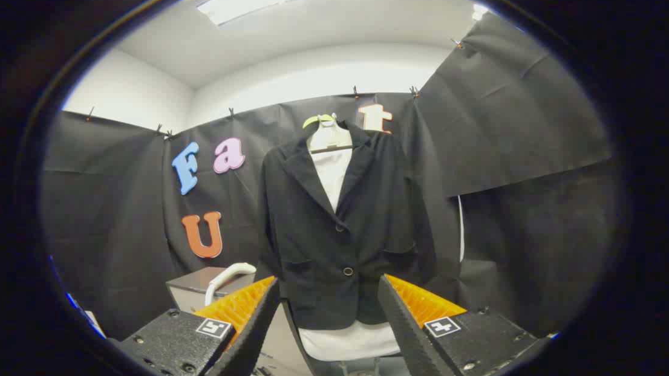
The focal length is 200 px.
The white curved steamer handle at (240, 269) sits 63 centimeters from the camera.
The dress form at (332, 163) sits 51 centimeters from the camera.
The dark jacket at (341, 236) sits 44 centimeters from the camera.
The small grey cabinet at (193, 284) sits 47 centimeters from the camera.
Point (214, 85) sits 127 centimeters from the camera.
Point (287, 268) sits 43 centimeters from the camera.
